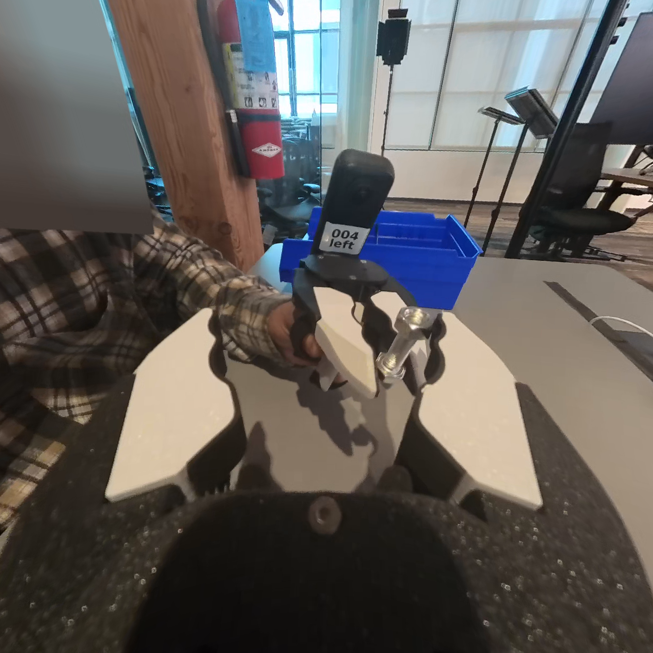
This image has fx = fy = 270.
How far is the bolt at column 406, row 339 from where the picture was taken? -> Approx. 5.1 in.
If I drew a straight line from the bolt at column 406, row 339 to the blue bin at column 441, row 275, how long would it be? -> Approx. 12.3 in.
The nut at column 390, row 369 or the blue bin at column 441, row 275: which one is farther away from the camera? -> The blue bin.
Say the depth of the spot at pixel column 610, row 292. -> Approx. 19.6 in.
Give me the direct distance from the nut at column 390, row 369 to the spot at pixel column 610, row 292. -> Approx. 23.8 in.
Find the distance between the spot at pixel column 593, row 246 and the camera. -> Approx. 117.1 in.
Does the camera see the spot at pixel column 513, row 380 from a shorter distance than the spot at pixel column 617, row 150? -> Yes.
